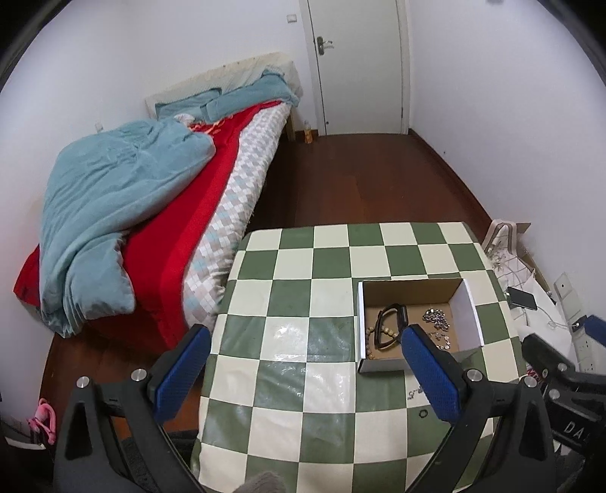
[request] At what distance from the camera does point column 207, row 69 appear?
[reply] 149.5 cm
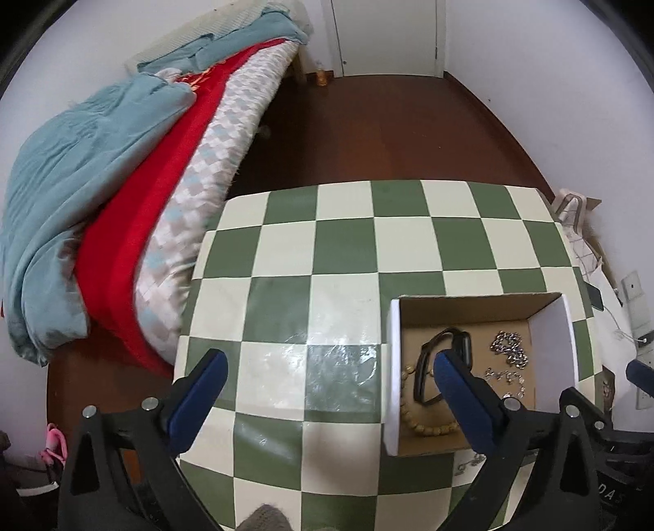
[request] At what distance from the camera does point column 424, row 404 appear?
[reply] 20.4 cm
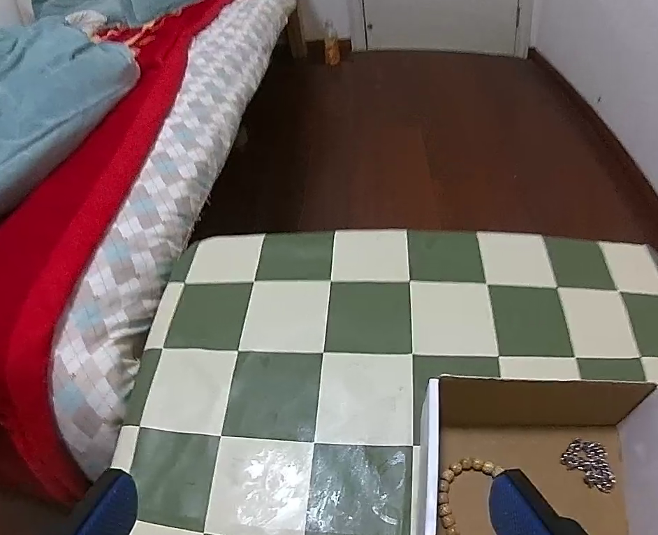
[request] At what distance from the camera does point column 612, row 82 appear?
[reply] 123.2 cm
